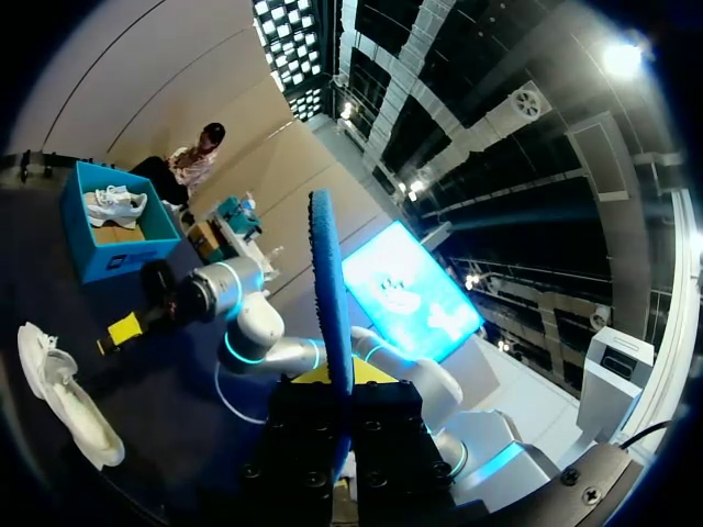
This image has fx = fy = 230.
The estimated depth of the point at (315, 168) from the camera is 231 centimetres.
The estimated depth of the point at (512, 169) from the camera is 316 centimetres.
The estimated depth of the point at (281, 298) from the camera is 222 centimetres.
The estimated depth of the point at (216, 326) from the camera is 75 centimetres.
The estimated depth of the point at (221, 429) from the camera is 44 centimetres.
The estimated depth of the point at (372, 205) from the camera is 220 centimetres.
